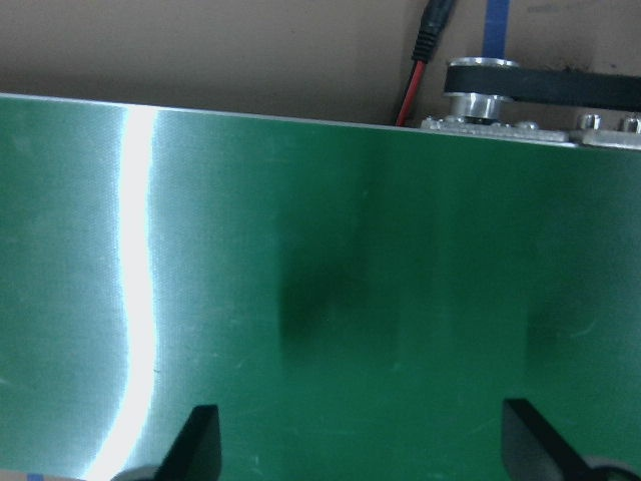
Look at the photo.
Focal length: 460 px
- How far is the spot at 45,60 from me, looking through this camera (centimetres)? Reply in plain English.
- About 21.4 centimetres.
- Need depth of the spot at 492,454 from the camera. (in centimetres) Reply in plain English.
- It's roughly 17.8 centimetres from the lens.
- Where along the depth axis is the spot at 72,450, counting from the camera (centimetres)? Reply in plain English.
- It's 18.4 centimetres away.
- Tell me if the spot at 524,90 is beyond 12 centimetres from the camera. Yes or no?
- Yes.
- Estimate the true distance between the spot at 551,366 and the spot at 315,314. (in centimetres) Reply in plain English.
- Just about 8.8 centimetres.
